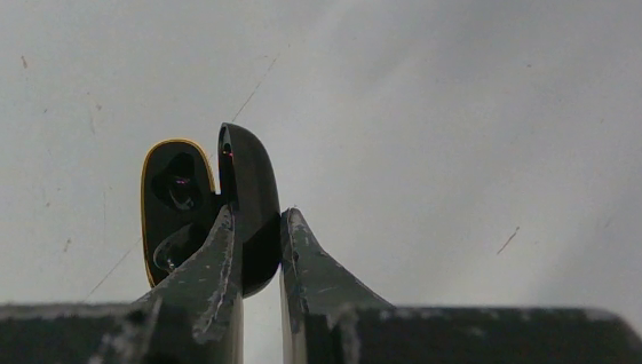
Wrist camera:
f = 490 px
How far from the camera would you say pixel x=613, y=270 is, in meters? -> ~0.389 m
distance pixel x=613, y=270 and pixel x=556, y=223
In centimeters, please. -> ~6.1 cm
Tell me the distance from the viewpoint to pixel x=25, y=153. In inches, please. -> ~10.6 in
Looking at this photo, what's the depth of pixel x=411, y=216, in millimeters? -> ~341 mm
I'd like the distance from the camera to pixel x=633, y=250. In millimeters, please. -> ~393 mm
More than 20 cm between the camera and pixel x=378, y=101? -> yep
